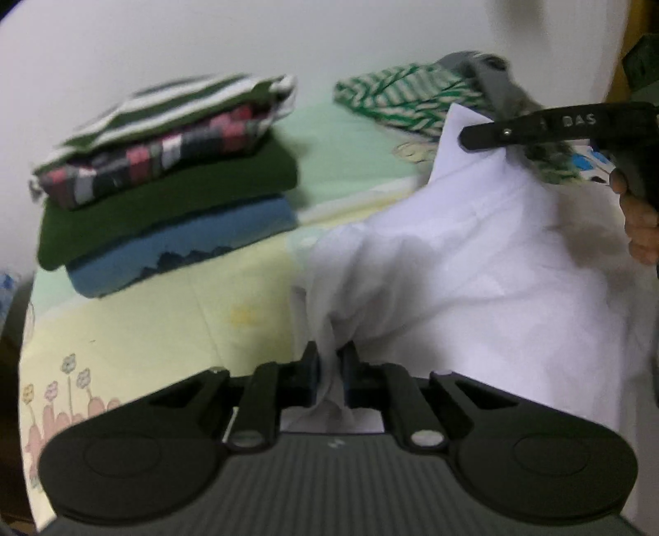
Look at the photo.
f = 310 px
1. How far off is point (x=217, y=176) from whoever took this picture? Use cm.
18.3 cm.
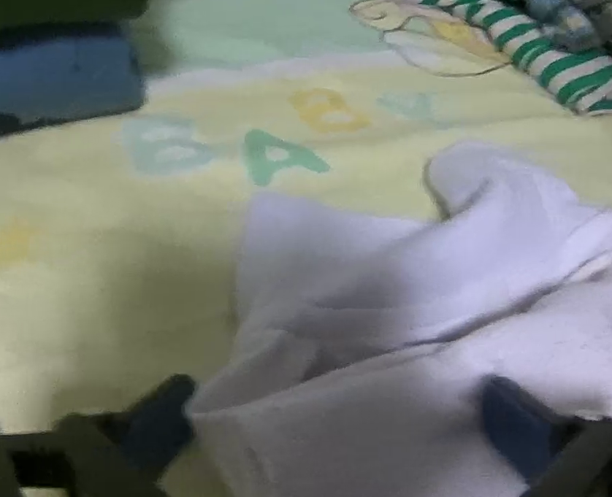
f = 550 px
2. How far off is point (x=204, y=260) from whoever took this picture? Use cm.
19.7 cm.
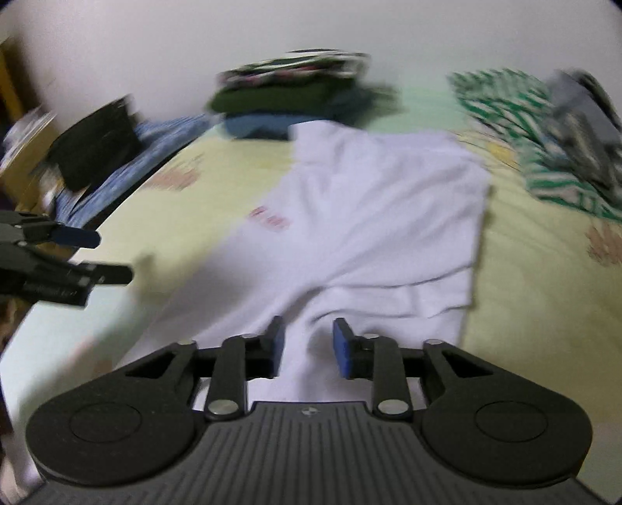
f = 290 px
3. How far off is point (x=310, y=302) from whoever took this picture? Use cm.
20.8 cm.
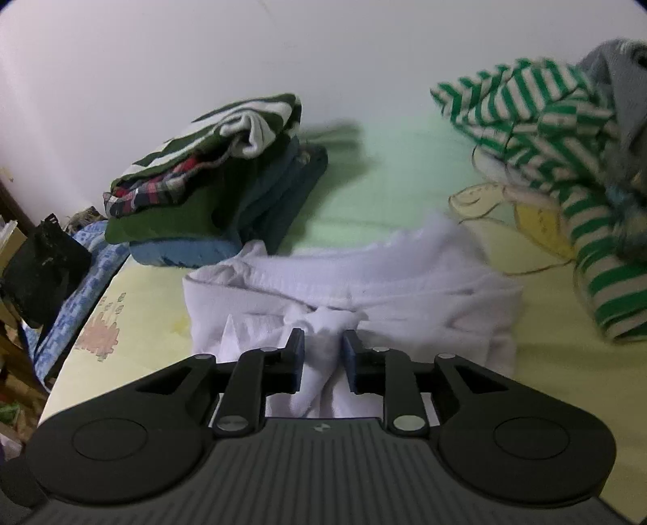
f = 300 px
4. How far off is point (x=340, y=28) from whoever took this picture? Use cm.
28.0 cm.
